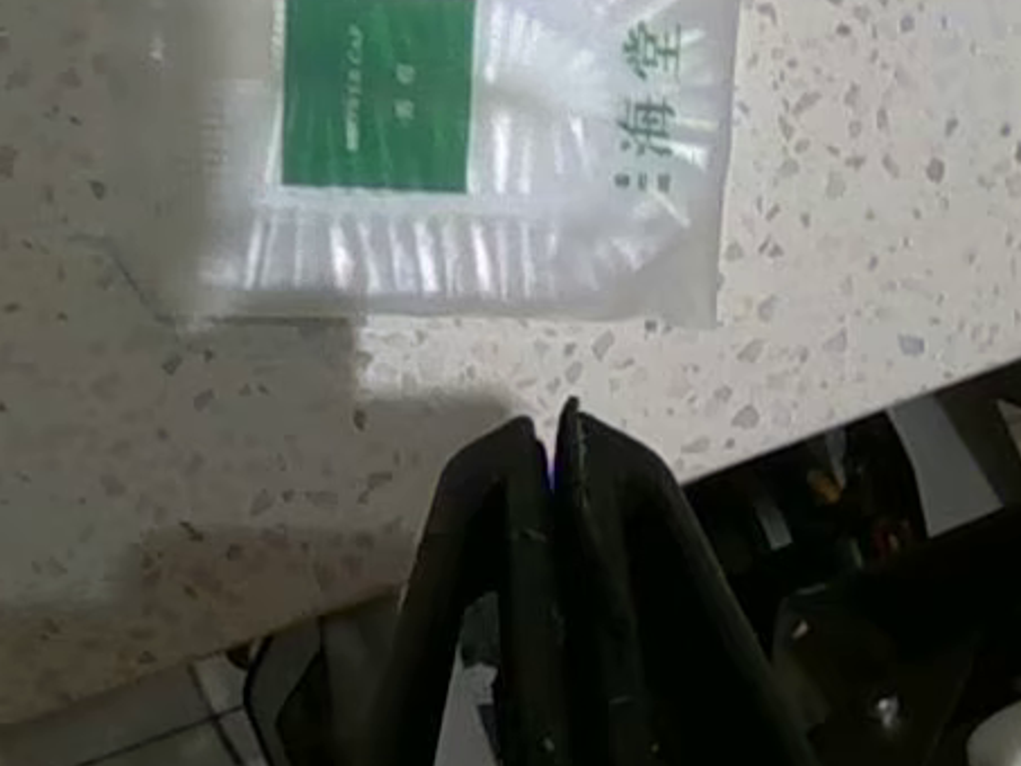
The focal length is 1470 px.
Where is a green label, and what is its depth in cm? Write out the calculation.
Pixel: (384, 43)
Edge pixels: (285, 84), (470, 91)
Span in the image = sqrt((470 - 285)^2 + (91 - 84)^2) = 185 px
Physical span: about 2.8 cm
Distance = focal length * physical span / span in the image = 1470 * 2.8 / 185 = 22.2 cm
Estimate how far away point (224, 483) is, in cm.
24.0
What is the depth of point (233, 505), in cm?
24.1
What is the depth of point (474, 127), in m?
0.227
